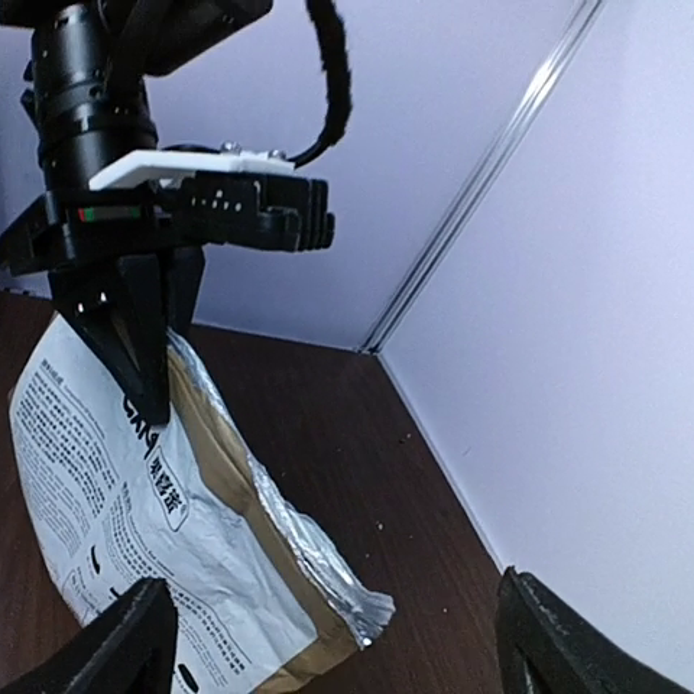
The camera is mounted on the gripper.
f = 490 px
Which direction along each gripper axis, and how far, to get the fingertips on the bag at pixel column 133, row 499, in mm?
95 mm to the left / 67 mm down / 104 mm forward.

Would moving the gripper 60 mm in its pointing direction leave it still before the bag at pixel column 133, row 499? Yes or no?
Yes.

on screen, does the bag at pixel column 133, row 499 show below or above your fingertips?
Above.

